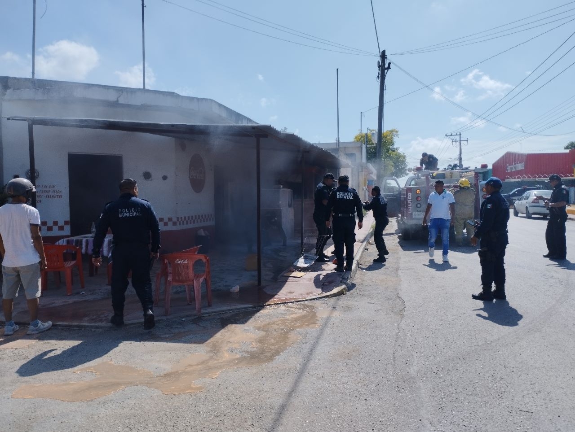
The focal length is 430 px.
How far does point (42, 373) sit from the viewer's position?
3.99 meters

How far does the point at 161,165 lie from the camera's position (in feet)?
32.7

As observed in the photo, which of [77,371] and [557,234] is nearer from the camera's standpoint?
[77,371]

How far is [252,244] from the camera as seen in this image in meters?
12.0

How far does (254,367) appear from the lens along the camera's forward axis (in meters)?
4.08

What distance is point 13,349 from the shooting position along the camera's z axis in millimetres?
4684

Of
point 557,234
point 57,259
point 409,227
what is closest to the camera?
point 57,259

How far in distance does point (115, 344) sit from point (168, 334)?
0.60 m

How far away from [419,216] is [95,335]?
9.31m

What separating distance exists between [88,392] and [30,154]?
5.15m

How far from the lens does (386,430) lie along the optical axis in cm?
294

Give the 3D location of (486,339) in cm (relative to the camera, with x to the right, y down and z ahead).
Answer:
(211, 131, 459)

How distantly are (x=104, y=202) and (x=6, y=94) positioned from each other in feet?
9.84

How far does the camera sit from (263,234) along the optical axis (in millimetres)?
11641

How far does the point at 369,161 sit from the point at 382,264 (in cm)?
4357

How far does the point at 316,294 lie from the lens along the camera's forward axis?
667 cm

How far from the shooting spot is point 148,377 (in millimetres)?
3891

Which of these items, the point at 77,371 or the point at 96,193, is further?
the point at 96,193

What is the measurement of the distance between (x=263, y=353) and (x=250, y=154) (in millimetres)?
9311

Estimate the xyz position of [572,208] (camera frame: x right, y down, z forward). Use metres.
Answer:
(15.71, -0.40, 23.92)

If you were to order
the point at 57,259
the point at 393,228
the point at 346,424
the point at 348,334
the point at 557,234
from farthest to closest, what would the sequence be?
the point at 393,228, the point at 557,234, the point at 57,259, the point at 348,334, the point at 346,424

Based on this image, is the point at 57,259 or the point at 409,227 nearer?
the point at 57,259

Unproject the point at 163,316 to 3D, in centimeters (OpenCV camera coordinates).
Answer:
(-164, 133, 572)
